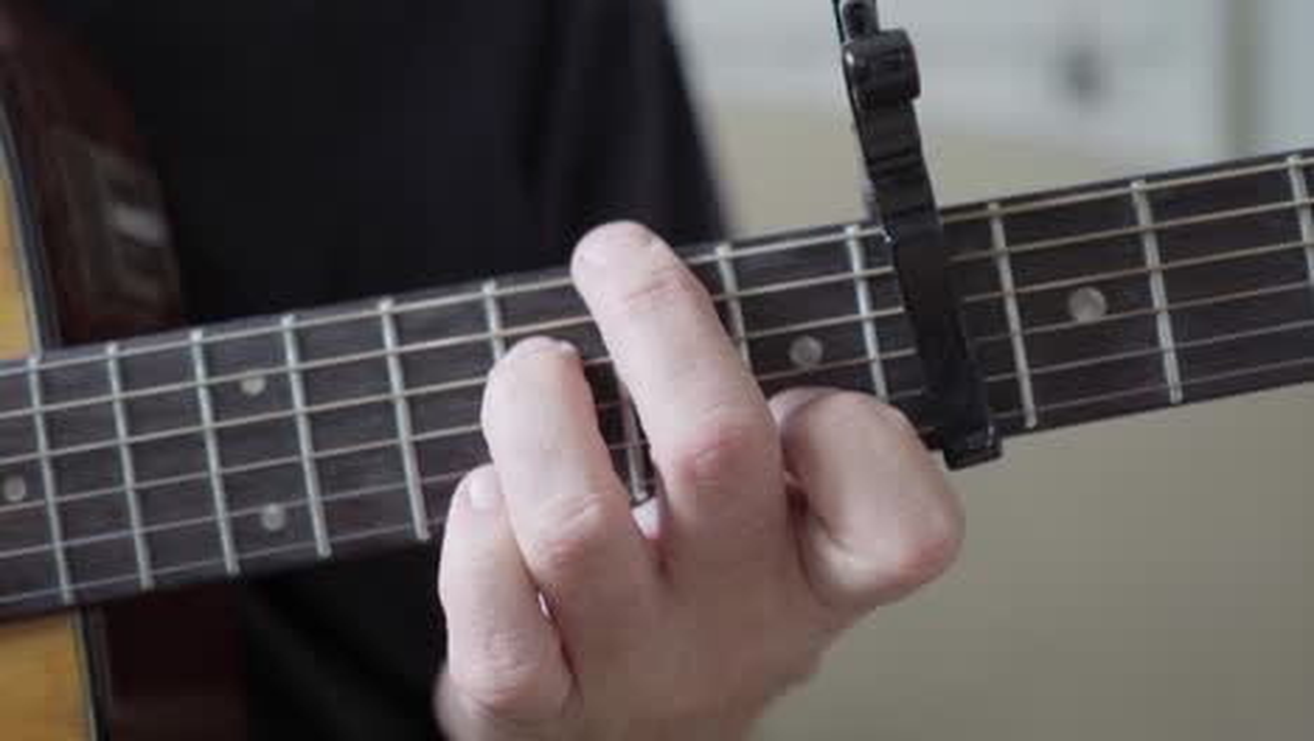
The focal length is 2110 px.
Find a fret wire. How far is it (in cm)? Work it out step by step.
Location: (214, 456)
Endpoints: (195, 332), (231, 573)
Apparent size = √((231 − 195)² + (573 − 332)²) = 244 px
Actual size ≈ 5.3 cm
Distance from the camera = focal length × actual size / apparent size = 2110 × 5.3 / 244 = 45.8 cm
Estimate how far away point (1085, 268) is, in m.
0.435
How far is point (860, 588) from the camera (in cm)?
43.5
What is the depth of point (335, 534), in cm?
45.1
